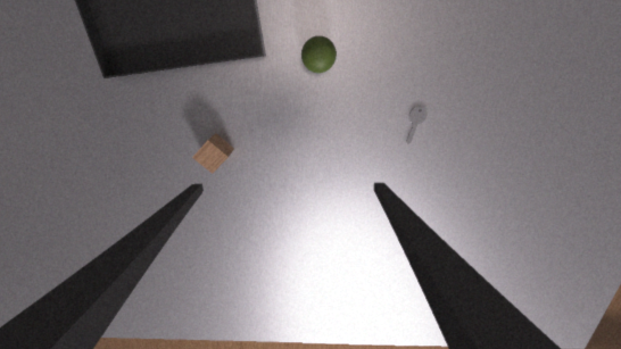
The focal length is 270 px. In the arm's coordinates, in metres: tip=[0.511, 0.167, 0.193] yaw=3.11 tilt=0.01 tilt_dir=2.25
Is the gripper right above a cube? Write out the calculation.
Cube: pixel (213, 152)
Spot straight below the gripper: (297, 112)
Error right in the picture ≈ -0.103 m
Error up in the picture ≈ -0.043 m
Picture right, in the arm's axes = (cos(yaw), sin(yaw)) = (cos(3.11), sin(3.11)) = (-1.000, 0.032)
Picture up, in the arm's axes = (-sin(yaw), cos(yaw)) = (-0.032, -1.000)
Move = error right × picture right + error up × picture up = -0.103 × (-1.000, 0.032) + (-0.043) × (-0.032, -1.000) = (0.104, 0.040) m
Target = tip + move = (0.511, 0.167) + (0.104, 0.040) = (0.615, 0.207) m
Distance to move = √(0.104² + 0.040²) = 0.111 m
Lined up (within 0.02 m)? 0.111 ≥ 0.02, so no
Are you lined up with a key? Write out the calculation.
Key: pixel (415, 121)
Spot straight below the gripper: (297, 112)
Error right in the picture ≈ 0.153 m
Error up in the picture ≈ -0.013 m
Picture right, in the arm's axes = (cos(yaw), sin(yaw)) = (cos(3.11), sin(3.11)) = (-1.000, 0.032)
Picture up, in the arm's axes = (-sin(yaw), cos(yaw)) = (-0.032, -1.000)
Move = error right × picture right + error up × picture up = 0.153 × (-1.000, 0.032) + (-0.013) × (-0.032, -1.000) = (-0.153, 0.018) m
Target = tip + move = (0.511, 0.167) + (-0.153, 0.018) = (0.358, 0.185) m
Distance to move = √((-0.153)² + 0.018²) = 0.154 m
Lined up (within 0.02 m)? 0.154 ≥ 0.02, so no
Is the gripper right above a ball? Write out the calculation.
Ball: pixel (319, 53)
Spot straight below the gripper: (297, 112)
Error right in the picture ≈ 0.026 m
Error up in the picture ≈ 0.070 m
Picture right, in the arm's axes = (cos(yaw), sin(yaw)) = (cos(3.11), sin(3.11)) = (-1.000, 0.032)
Picture up, in the arm's axes = (-sin(yaw), cos(yaw)) = (-0.032, -1.000)
Move = error right × picture right + error up × picture up = 0.026 × (-1.000, 0.032) + 0.070 × (-0.032, -1.000) = (-0.028, -0.069) m
Target = tip + move = (0.511, 0.167) + (-0.028, -0.069) = (0.483, 0.098) m
Distance to move = √((-0.028)² + (-0.069)²) = 0.074 m
Lined up (within 0.02 m)? 0.074 ≥ 0.02, so no
